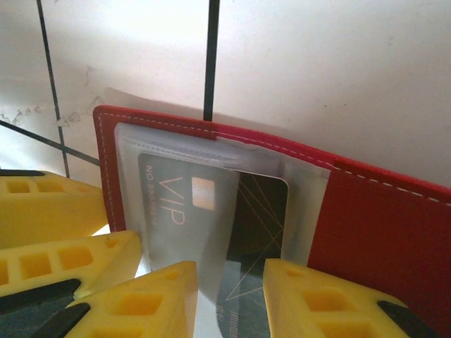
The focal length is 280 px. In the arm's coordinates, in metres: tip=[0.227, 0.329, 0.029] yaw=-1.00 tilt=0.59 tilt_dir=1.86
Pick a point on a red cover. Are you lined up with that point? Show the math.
Red cover: pixel (382, 237)
Going straight down, the gripper lands at: (237, 268)
Offset right in the picture ≈ 0.042 m
Offset up in the picture ≈ 0.022 m
Picture right, in the arm's axes = (cos(yaw), sin(yaw)) = (cos(-1.00), sin(-1.00)) = (0.540, -0.841)
Picture up, in the arm's axes = (-sin(yaw), cos(yaw)) = (0.841, 0.540)
Move = offset right × picture right + offset up × picture up = 0.042 × (0.540, -0.841) + 0.022 × (0.841, 0.540) = (0.041, -0.023) m
Target = tip + move = (0.227, 0.329) + (0.041, -0.023) = (0.268, 0.306) m
Distance to move = √(0.041² + (-0.023)²) = 0.047 m
Lined up (within 0.02 m)? 0.047 ≥ 0.02, so no
